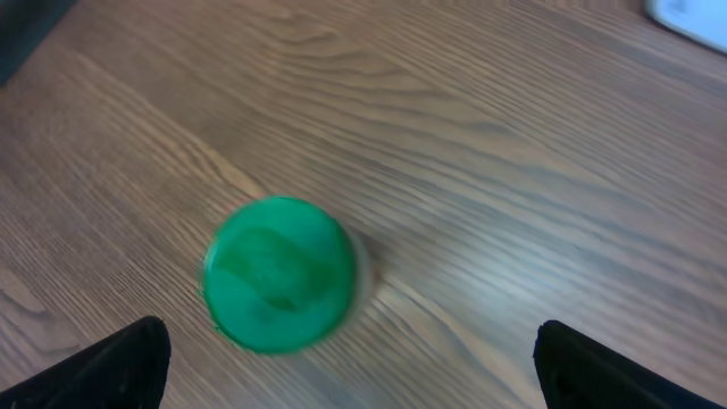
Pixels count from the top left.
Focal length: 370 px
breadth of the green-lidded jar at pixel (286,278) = 0.07 metres
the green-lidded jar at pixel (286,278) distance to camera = 0.15 metres
